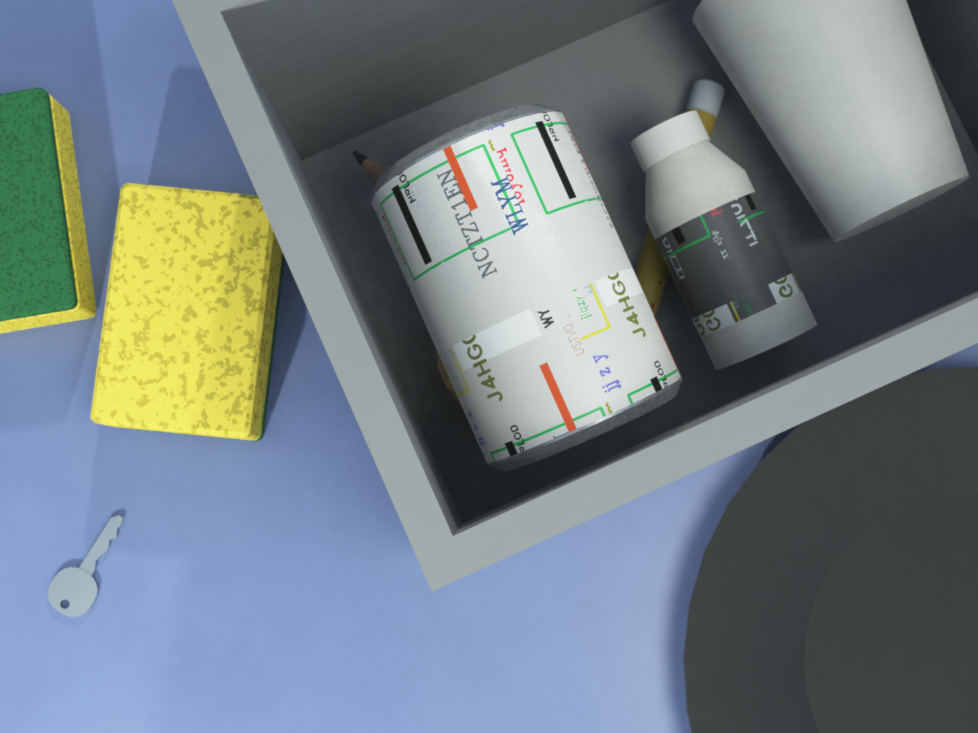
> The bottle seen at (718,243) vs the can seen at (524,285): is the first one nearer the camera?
no
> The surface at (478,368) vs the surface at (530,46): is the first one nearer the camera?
yes
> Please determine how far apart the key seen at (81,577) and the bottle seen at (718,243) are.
11.9 inches
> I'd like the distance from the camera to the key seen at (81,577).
20.5 inches
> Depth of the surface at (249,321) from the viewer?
19.7 inches
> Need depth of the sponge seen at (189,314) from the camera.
19.7 inches
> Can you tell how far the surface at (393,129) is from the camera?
21.3 inches
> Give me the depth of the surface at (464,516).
20.6 inches
